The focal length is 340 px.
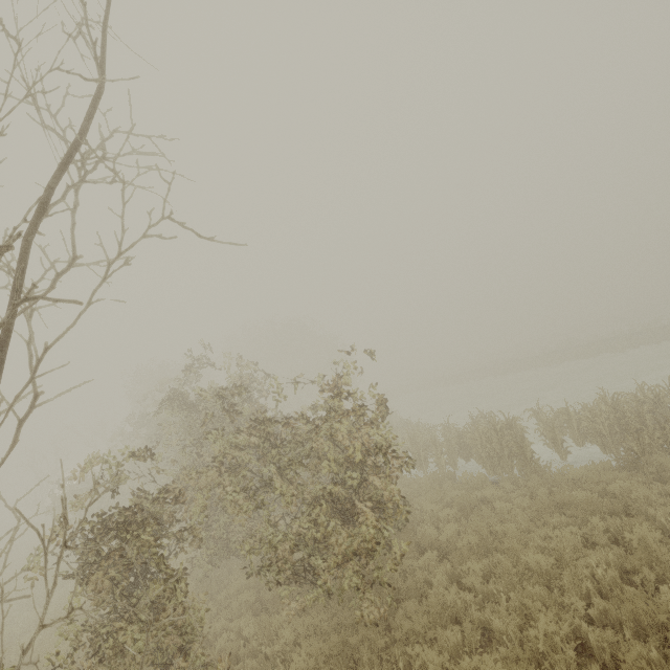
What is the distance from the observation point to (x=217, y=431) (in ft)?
21.3

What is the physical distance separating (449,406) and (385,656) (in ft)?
96.8

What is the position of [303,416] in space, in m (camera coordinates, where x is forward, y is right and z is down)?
(7.22, -0.69, 1.75)

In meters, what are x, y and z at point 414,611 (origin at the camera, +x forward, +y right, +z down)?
(6.17, 1.46, 5.10)

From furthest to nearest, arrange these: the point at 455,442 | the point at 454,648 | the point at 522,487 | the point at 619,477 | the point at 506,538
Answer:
the point at 455,442, the point at 522,487, the point at 619,477, the point at 506,538, the point at 454,648

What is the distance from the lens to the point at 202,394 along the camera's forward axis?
7051 millimetres

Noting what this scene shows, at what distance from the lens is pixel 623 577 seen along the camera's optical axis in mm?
5984

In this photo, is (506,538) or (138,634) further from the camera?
(506,538)

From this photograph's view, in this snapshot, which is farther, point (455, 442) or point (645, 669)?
point (455, 442)

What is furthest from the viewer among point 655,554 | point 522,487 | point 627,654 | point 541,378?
point 541,378

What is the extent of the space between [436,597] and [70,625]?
6.03 metres

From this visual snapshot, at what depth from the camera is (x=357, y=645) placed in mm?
5773

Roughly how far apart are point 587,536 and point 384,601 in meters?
4.46

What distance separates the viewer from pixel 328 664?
5527 millimetres

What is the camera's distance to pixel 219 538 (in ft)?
31.3

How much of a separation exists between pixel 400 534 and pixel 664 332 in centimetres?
3273

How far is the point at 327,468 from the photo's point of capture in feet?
20.3

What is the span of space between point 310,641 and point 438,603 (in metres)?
2.37

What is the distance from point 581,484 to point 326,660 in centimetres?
766

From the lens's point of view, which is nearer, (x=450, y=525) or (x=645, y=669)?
(x=645, y=669)

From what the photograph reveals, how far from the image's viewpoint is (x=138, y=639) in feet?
14.9
